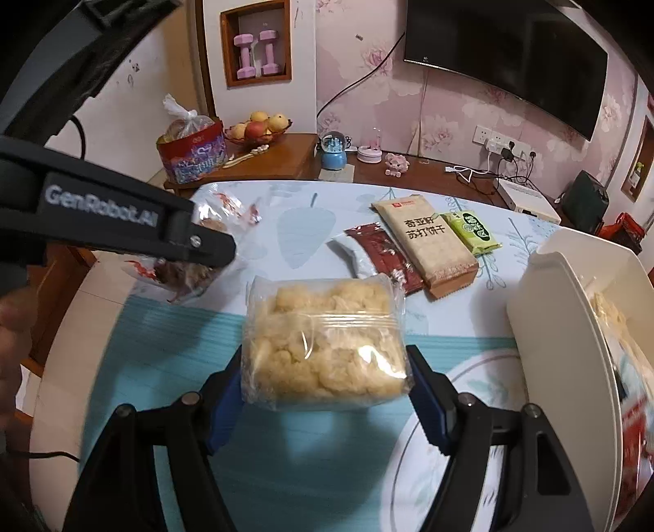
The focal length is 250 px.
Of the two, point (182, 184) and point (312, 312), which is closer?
point (312, 312)

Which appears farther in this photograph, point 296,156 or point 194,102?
point 194,102

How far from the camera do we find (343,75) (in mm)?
782

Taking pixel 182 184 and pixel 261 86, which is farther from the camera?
pixel 261 86

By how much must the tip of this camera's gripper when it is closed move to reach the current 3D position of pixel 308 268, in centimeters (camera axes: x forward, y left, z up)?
(8.6, 1.8, 4.8)

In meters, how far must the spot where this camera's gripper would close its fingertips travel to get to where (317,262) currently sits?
0.105

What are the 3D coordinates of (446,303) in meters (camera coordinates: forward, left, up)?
(0.192, -0.099, -0.018)

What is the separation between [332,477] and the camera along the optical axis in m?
0.117

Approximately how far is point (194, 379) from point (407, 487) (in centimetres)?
16.2

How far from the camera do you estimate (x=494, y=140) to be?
0.842 meters

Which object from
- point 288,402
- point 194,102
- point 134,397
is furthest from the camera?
point 194,102

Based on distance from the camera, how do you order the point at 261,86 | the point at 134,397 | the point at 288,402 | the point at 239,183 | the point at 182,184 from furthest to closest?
the point at 261,86, the point at 182,184, the point at 239,183, the point at 134,397, the point at 288,402

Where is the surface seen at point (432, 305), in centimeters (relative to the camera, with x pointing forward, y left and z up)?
(19.2, -8.6, -1.9)

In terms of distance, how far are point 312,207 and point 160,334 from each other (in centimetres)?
20.3

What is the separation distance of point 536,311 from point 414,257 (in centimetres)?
11.6

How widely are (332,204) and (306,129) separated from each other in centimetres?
86.6

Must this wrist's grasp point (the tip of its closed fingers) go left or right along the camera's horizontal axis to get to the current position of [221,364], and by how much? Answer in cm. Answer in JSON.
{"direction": "left", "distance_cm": 7.7}

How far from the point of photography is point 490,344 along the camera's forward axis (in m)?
0.167

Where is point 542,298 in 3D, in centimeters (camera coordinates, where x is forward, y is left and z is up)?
(13.0, -15.4, -1.2)

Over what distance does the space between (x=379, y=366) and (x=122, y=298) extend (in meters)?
1.423

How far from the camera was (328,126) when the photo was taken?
98.6cm

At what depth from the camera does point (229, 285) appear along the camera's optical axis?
0.672 feet

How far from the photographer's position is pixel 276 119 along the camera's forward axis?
756mm

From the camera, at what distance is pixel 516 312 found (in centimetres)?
16.4

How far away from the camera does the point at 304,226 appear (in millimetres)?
250

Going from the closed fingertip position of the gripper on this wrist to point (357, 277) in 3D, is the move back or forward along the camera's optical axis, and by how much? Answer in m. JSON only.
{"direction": "forward", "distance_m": 0.073}

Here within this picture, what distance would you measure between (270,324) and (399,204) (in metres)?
0.212
